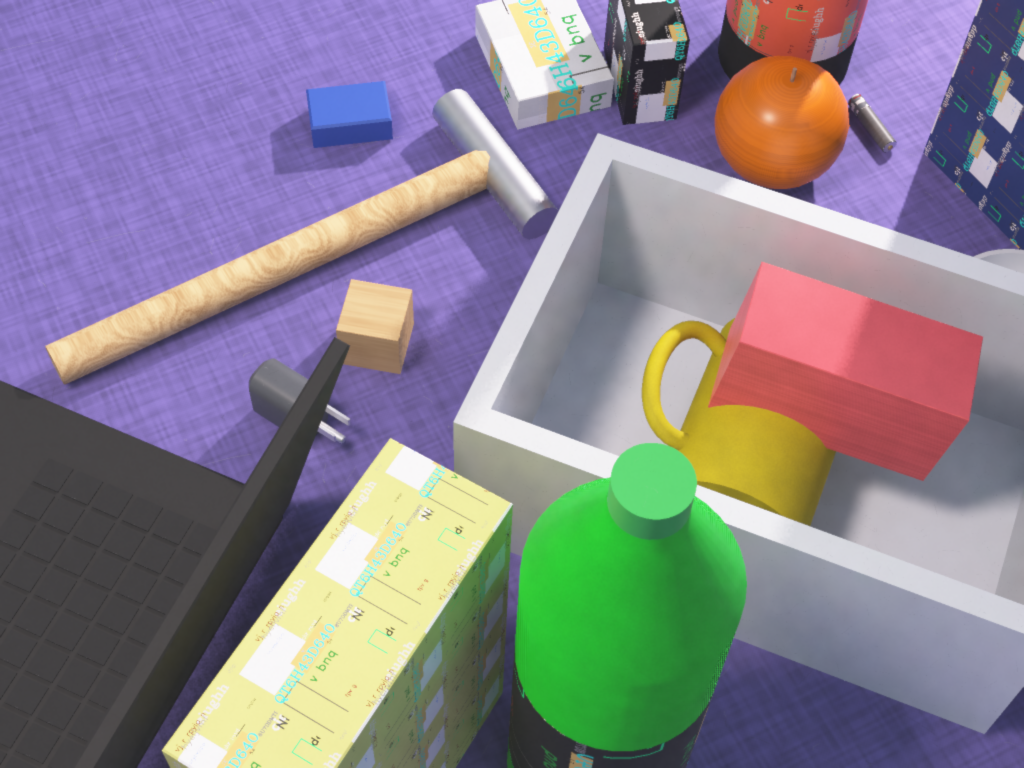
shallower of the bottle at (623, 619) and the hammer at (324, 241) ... The bottle.
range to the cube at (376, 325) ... 0.913 m.
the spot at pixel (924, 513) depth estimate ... 0.896 m.
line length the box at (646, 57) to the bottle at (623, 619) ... 0.500 m.
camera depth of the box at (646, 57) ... 0.990 m.
